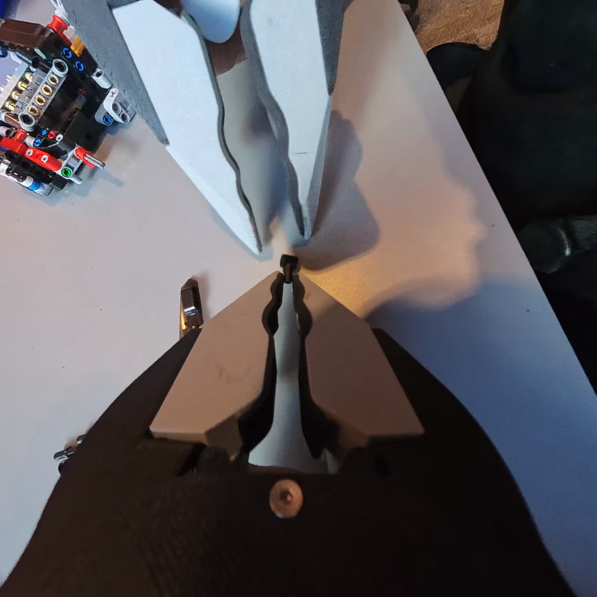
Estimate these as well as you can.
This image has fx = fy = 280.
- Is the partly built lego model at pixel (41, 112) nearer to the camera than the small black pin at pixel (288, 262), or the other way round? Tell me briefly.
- I'd say the small black pin.
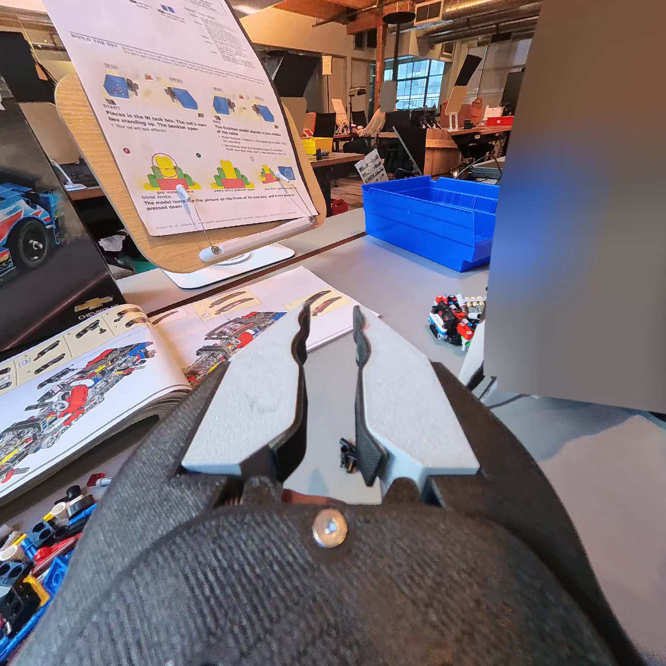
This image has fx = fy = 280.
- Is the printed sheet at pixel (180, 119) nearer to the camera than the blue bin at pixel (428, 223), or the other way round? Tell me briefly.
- I'd say the printed sheet.
